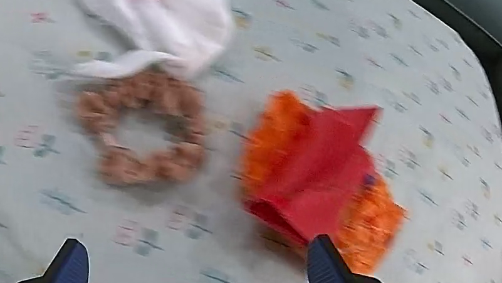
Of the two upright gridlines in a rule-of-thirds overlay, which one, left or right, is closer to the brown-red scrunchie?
Left
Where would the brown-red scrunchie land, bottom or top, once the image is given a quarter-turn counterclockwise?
Bottom
